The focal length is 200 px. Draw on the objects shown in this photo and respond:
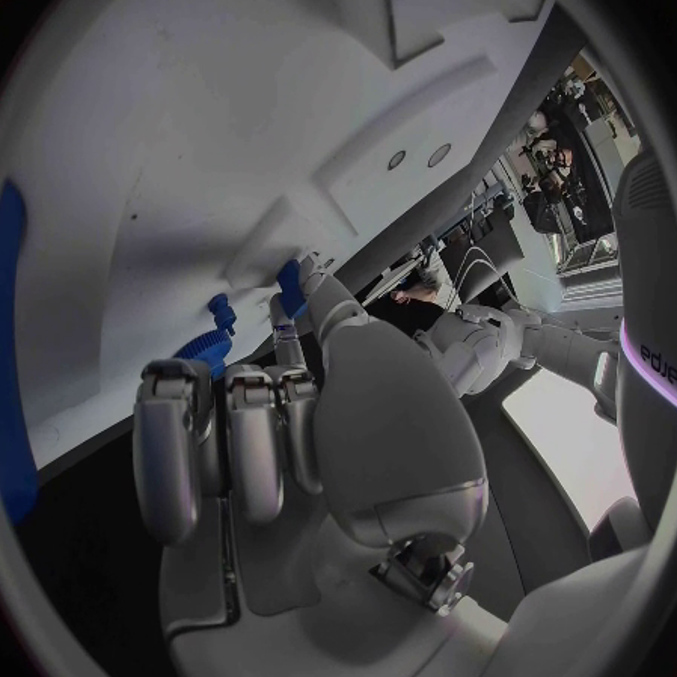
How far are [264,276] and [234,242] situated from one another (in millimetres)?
36

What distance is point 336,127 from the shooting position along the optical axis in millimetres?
65

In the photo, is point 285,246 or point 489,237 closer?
point 285,246

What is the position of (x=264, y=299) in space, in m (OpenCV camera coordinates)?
(-0.066, -0.028, 0.172)

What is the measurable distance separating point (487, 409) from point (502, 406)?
0.656ft

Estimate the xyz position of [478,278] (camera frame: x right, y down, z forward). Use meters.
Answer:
(0.915, -0.319, 1.127)

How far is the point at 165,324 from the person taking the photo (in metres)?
0.089

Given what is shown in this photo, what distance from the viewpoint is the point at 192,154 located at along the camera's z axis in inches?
1.53

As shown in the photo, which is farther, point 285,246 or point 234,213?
point 285,246

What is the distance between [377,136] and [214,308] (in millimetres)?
118

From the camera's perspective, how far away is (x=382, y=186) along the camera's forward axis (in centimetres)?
11.7

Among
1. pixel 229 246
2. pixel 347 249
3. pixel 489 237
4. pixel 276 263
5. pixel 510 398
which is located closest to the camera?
pixel 229 246

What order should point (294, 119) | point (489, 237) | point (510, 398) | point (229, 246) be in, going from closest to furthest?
point (294, 119) < point (229, 246) < point (489, 237) < point (510, 398)

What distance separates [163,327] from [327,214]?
0.114 meters

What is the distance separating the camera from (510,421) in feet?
5.270

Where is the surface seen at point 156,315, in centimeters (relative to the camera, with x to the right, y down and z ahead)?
(-9.2, -1.0, 7.7)

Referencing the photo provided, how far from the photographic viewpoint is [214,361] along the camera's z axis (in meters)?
0.148

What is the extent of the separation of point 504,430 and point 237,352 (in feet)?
7.766

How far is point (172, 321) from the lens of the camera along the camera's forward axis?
3.68 inches

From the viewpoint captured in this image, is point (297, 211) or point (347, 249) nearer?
point (297, 211)

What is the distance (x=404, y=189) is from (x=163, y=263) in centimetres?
16.4

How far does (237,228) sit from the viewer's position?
7.9cm

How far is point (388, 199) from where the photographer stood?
0.143 meters
